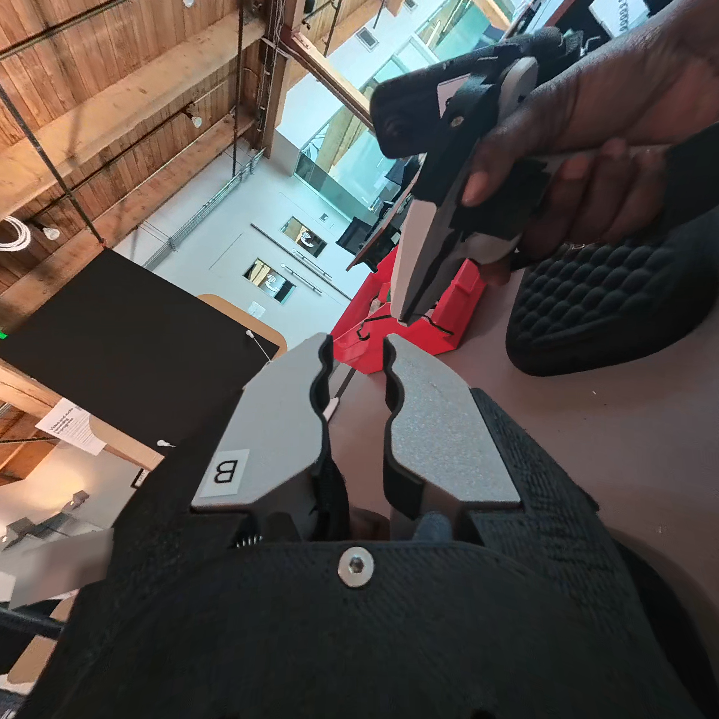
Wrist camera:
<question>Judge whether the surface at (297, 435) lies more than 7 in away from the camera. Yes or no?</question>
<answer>No</answer>
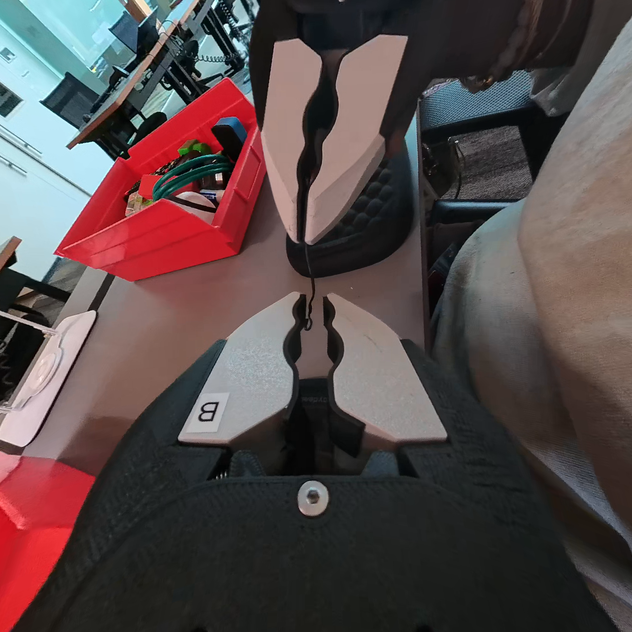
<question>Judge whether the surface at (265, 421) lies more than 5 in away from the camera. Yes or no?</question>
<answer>No</answer>
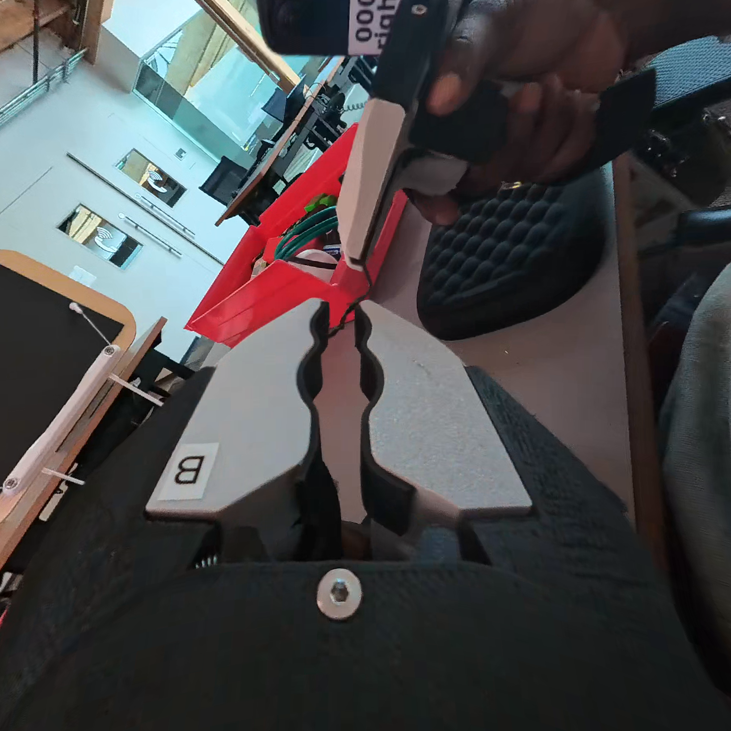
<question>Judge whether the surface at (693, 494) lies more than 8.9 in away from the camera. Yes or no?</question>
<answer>No</answer>
